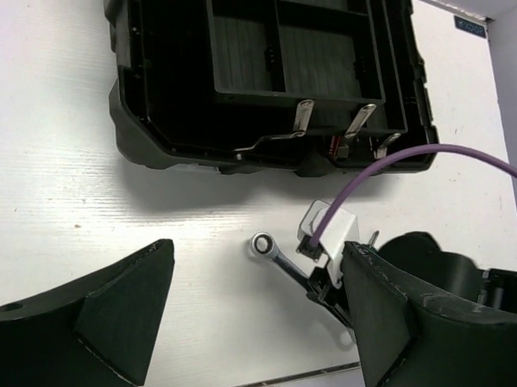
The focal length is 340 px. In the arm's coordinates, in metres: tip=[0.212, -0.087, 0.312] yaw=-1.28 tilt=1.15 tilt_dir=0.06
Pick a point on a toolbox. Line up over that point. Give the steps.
Toolbox: at (303, 86)
Spot straight below the gripper: (157, 270)
Offset right in the picture ~ 0.085 m
Offset up in the picture ~ 0.155 m
Picture right, in the arm's axes = (cos(yaw), sin(yaw)) = (cos(-1.28), sin(-1.28)) = (0.287, -0.958)
Picture up, in the arm's axes = (-sin(yaw), cos(yaw)) = (0.958, 0.287)
Move = offset right * picture right + offset up * picture up = 0.085 * (0.287, -0.958) + 0.155 * (0.958, 0.287) = (0.173, -0.037) m
Target = tip + move = (0.212, -0.087) + (0.173, -0.037) = (0.385, -0.124) m
Distance to move = sqrt(0.173**2 + (-0.037)**2) = 0.177 m
Lined up before moving (within 0.02 m)? 0.177 >= 0.02, so no
